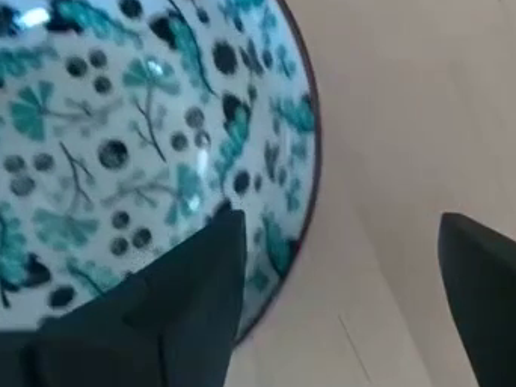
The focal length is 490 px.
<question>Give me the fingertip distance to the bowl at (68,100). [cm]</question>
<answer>From the end effector fingertips to the bowl it is 9.7 cm.</answer>
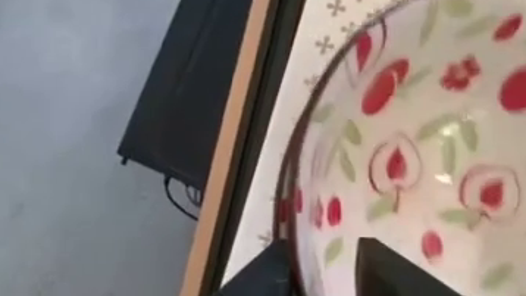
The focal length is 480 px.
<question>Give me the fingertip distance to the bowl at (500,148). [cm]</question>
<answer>From the end effector fingertips to the bowl at (500,148) it is 6.6 cm.</answer>
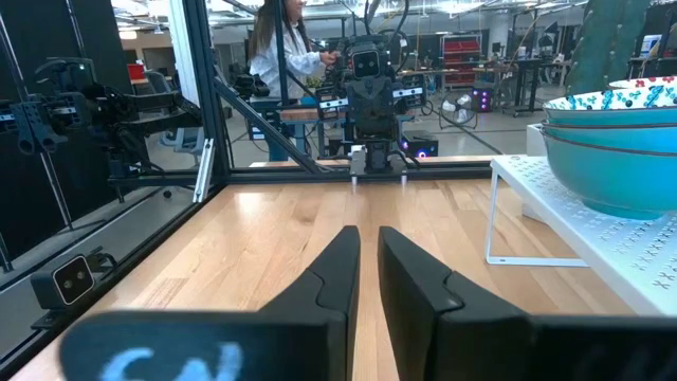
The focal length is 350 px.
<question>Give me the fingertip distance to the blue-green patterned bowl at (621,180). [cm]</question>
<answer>From the end effector fingertips to the blue-green patterned bowl at (621,180) it is 20.4 cm.</answer>
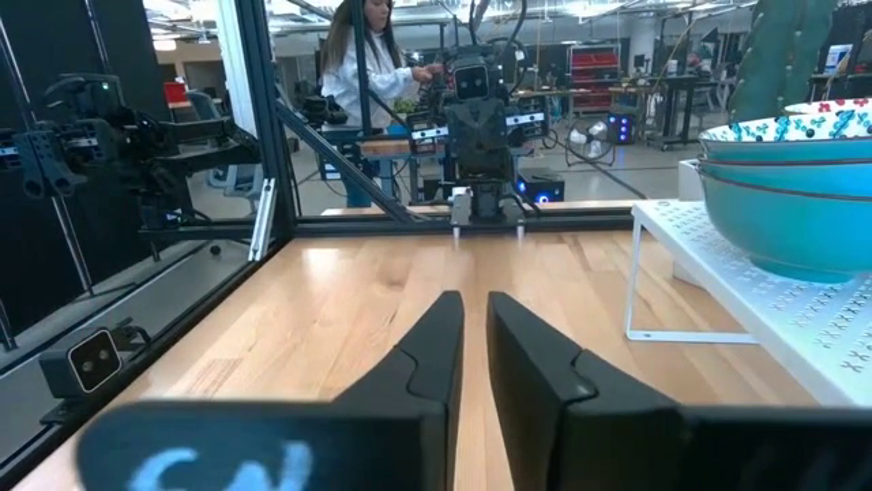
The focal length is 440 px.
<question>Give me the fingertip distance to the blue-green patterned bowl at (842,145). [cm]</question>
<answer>From the end effector fingertips to the blue-green patterned bowl at (842,145) it is 20.5 cm.</answer>
